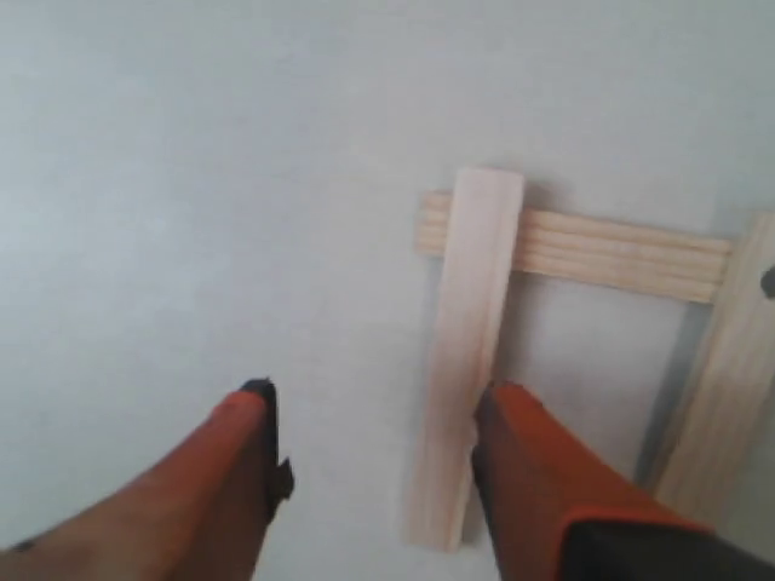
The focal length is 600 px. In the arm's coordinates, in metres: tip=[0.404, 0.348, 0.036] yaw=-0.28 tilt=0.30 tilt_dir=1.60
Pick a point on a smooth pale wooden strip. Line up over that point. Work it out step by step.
Smooth pale wooden strip: pixel (488, 194)
Spot straight below the gripper: (396, 368)
Error right in the image ≈ 0.022 m
Error up in the image ≈ 0.049 m
Image right, in the arm's axes = (cos(yaw), sin(yaw)) = (cos(-0.28), sin(-0.28)) = (0.961, -0.276)
Image up, in the arm's axes = (-sin(yaw), cos(yaw)) = (0.276, 0.961)
Move = error right × image right + error up × image up = 0.022 × (0.961, -0.276) + 0.049 × (0.276, 0.961) = (0.035, 0.041) m
New position = tip + move = (0.404, 0.348) + (0.035, 0.041) = (0.439, 0.389) m
Distance to move = √(0.035² + 0.041²) = 0.054 m
Already lined up (within 0.02 m)? 0.054 ≥ 0.02, so no
